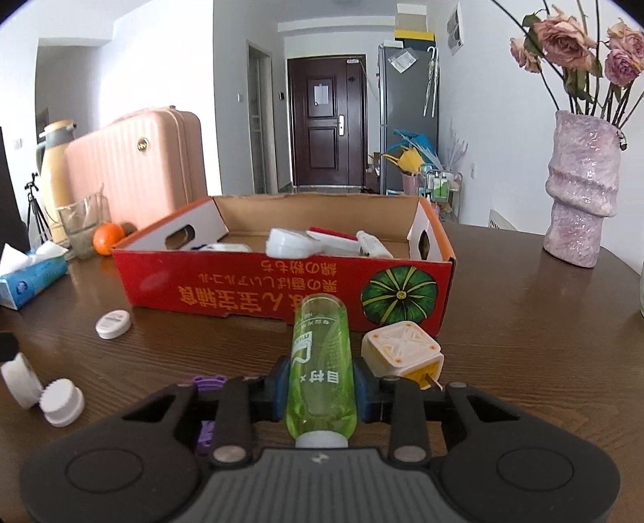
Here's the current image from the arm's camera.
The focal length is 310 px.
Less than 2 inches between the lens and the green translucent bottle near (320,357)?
no
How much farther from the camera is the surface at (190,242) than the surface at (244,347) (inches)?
6.3 inches
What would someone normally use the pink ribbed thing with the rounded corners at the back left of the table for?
Carrying belongings when travelling
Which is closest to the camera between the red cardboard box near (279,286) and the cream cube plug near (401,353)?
the cream cube plug
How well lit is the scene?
The room is brightly lit, with clear reflections on the tabletop.
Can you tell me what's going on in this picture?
A black gripper is positioned around a green translucent bottle on a dark wooden table, with a red cardboard box, a pink suitcase and a vase of flowers behind it in a bright home.
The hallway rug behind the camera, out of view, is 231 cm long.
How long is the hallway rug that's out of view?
The hallway rug is 231 cm long.
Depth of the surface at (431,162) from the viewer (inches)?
86.0 inches
